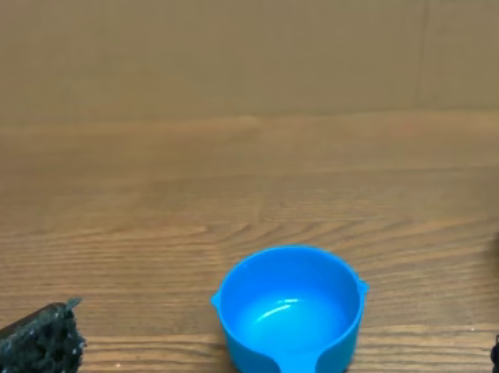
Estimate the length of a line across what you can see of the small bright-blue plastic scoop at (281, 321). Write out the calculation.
True span ≈ 8.5 cm
Endpoints: (220, 291), (350, 356)
Apparent span = √((350 − 220)² + (356 − 291)²) = 145 px
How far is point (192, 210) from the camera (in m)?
0.424
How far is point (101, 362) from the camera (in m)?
0.280
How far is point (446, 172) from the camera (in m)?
0.467
